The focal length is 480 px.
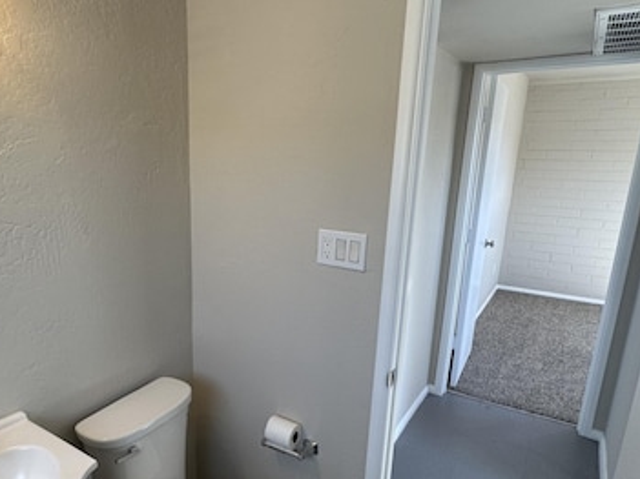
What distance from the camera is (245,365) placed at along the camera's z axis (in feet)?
5.63

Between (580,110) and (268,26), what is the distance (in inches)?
184

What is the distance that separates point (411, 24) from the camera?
132 cm

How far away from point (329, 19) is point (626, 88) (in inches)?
183

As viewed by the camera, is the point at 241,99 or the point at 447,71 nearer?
the point at 241,99

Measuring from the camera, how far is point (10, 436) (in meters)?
1.11

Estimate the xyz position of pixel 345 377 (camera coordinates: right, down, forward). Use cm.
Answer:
(7, 45, 156)

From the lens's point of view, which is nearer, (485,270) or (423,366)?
(423,366)

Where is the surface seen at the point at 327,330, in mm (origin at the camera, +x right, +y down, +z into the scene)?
(11, 297, 1560)

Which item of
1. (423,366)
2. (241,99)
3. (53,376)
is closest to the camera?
(53,376)

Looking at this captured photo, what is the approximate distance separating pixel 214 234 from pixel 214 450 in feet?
2.96

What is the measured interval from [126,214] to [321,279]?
65 centimetres

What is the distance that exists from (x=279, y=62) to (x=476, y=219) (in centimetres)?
211

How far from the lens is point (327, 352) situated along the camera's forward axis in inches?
62.0

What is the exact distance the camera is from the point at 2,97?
42.3 inches

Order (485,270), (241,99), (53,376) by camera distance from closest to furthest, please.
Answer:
(53,376) → (241,99) → (485,270)

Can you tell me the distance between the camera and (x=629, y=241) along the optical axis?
108 inches

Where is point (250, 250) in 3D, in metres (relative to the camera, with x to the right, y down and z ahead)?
(-0.25, 0.04, 1.63)

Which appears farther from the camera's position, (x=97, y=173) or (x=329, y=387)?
(x=329, y=387)

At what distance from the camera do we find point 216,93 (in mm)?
1580

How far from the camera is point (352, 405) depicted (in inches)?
61.8

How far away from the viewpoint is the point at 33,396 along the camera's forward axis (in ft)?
4.00

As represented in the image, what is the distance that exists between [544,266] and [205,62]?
5080 mm
